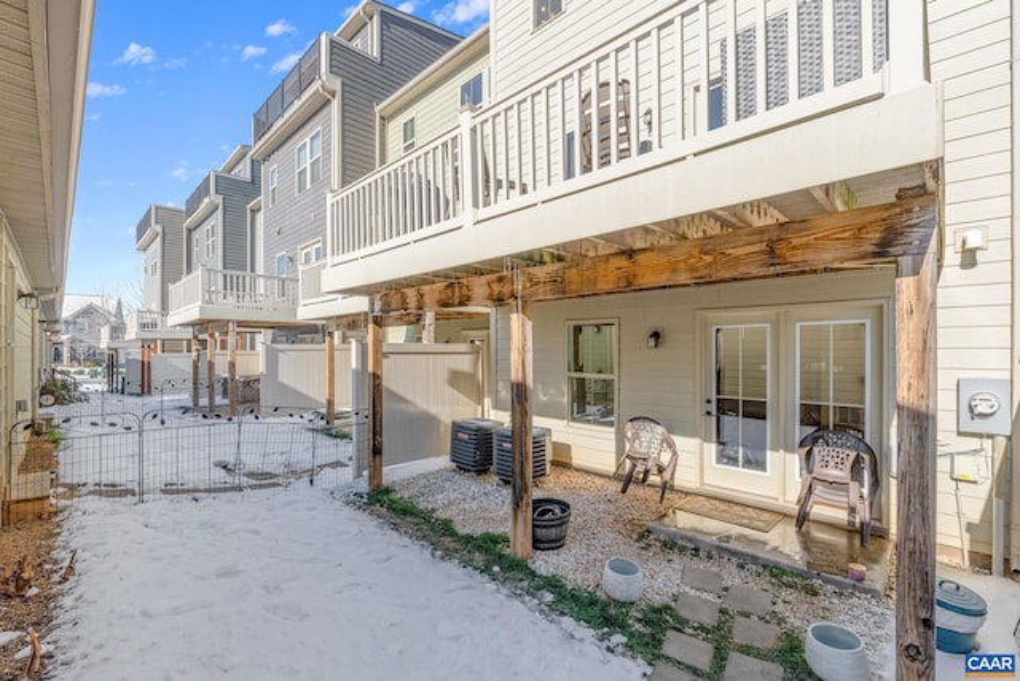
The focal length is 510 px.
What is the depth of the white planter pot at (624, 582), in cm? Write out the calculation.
Endpoints: (622, 557), (622, 602)
Physical span ≈ 31.3 cm
Span in pixels = 602 − 557 = 45 px
Depth = focal length × physical span ÷ span in pixels = 510 × 31.3 ÷ 45 = 354.7 cm
